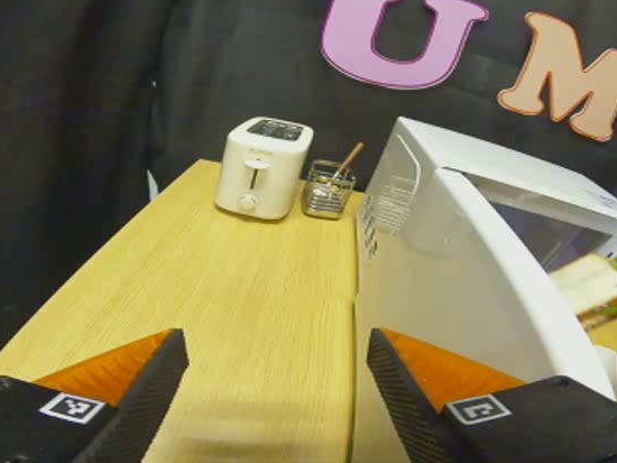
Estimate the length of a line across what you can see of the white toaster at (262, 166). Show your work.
Actual size ~ 12.4 cm
Edge pixels: (222, 157), (299, 176)
Size in pixels = sqrt((299 - 222)**2 + (176 - 157)**2) = 79 px
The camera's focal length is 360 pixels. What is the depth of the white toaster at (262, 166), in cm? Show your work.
Distance = focal length * actual size / size in pixels = 360 * 12.4 / 79 = 56.5 cm
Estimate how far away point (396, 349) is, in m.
0.122
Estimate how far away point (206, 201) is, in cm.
60.4
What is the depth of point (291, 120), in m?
0.724
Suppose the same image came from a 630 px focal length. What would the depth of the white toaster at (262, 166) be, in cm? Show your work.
Distance = focal length * actual size / size in pixels = 630 * 12.4 / 79 = 98.9 cm
